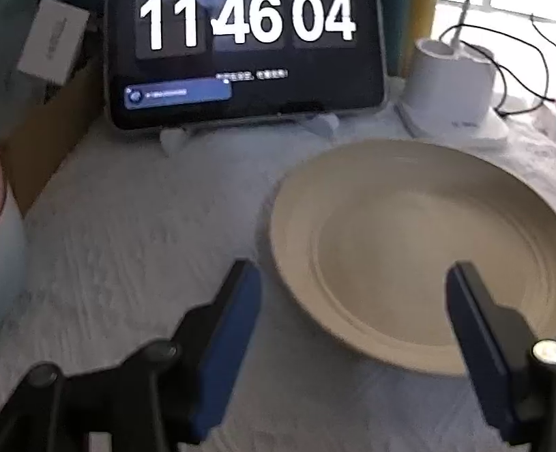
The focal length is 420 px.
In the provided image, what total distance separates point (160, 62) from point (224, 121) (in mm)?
74

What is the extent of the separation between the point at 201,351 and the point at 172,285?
15.8cm

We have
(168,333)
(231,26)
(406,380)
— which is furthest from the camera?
(231,26)

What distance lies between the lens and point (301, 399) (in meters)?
0.187

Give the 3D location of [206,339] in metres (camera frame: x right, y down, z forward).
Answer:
(-0.016, 0.025, 0.088)

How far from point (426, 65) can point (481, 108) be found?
7.1 cm

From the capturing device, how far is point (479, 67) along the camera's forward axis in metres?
0.335

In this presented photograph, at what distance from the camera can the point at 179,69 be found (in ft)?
1.051

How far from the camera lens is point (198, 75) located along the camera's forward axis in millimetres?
325

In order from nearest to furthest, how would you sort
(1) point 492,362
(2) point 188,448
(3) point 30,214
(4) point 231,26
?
(1) point 492,362
(2) point 188,448
(3) point 30,214
(4) point 231,26

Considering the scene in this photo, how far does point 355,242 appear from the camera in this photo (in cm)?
26.1

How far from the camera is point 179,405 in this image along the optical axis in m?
0.075

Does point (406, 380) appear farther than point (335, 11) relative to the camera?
No

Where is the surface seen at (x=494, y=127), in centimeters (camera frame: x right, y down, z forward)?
(20.7, -9.2, 35.5)

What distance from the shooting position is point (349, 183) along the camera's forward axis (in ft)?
0.959

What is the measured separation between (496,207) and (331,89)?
173 mm

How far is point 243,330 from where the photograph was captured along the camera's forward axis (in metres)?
0.104

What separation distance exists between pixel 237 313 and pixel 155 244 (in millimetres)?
170

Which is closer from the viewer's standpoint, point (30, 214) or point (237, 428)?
point (237, 428)

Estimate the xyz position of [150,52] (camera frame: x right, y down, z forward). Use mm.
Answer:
(-109, -137, 311)

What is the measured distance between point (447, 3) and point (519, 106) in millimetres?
1559

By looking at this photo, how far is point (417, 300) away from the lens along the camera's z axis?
227 millimetres

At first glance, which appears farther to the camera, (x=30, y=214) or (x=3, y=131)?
(x=30, y=214)
